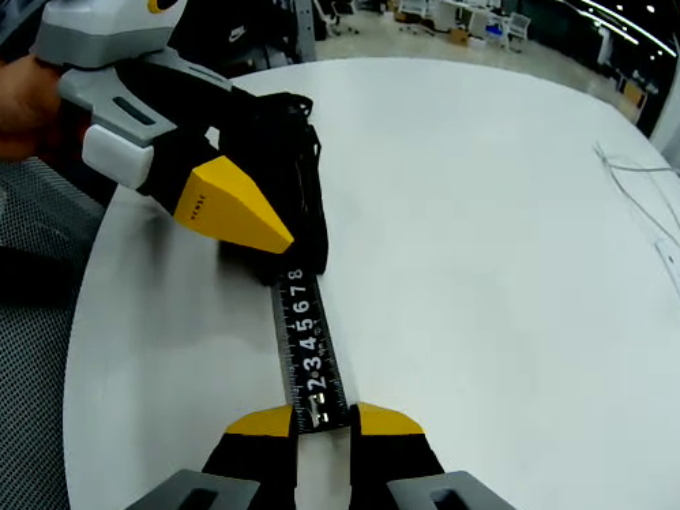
Q1. Is the point at (326, 473) located more distant from the camera compared to the point at (117, 296)? Reply YES or NO.
A1. NO.

Q2. between the point at (119, 147) and the point at (379, 375) which is further from camera
A2. The point at (379, 375).

Q3. I need the actual distance from the point at (333, 26) to the point at (462, 257), not the on-screen one. No need to be exact.
A3. 439 cm.

Q4. Now determine: the point at (353, 242) or the point at (333, 26), which is farther from the camera?
A4. The point at (333, 26).

